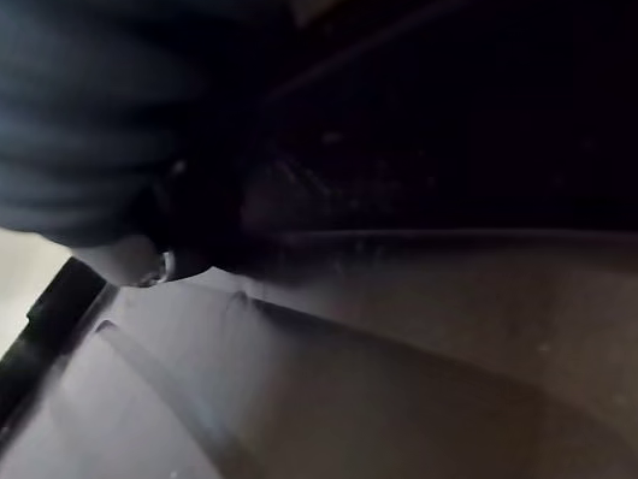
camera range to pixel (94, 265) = 10.3 centimeters
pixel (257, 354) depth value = 10.4 centimeters
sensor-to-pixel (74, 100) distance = 7.0 centimeters
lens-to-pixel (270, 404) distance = 9.4 centimeters
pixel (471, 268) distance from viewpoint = 7.4 centimeters
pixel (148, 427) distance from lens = 11.8 centimeters
